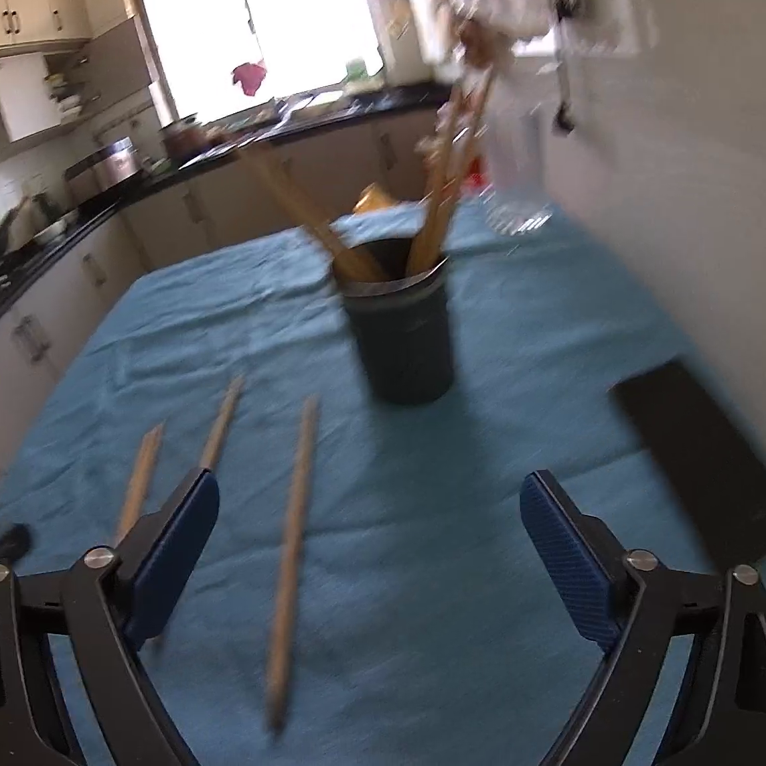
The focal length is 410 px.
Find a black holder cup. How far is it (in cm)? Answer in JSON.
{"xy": [400, 326], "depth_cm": 24.4}
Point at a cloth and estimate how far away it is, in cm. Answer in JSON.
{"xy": [437, 643], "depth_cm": 16.3}
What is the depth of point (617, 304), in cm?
32.2
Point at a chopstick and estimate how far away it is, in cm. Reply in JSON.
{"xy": [277, 673], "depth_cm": 16.0}
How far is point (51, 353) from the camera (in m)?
0.994
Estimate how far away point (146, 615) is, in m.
0.061
